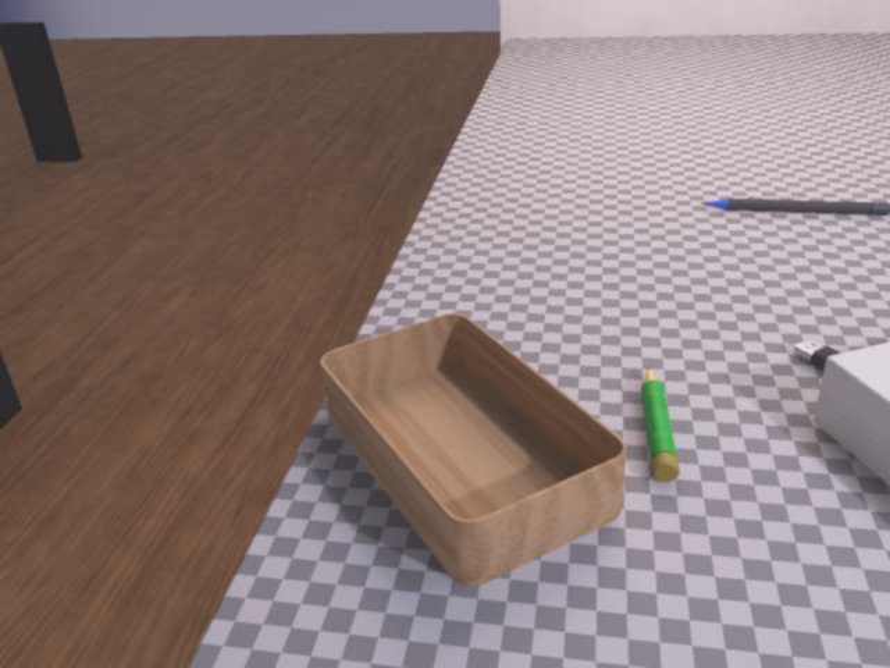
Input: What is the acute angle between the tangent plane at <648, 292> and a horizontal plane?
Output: 0°
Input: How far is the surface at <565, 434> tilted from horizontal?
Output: 90°
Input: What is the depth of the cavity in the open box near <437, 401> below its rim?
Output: 3.3 centimetres
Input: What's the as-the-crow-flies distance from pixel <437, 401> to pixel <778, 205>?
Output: 34.7 centimetres
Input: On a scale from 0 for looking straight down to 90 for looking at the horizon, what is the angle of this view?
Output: 59°
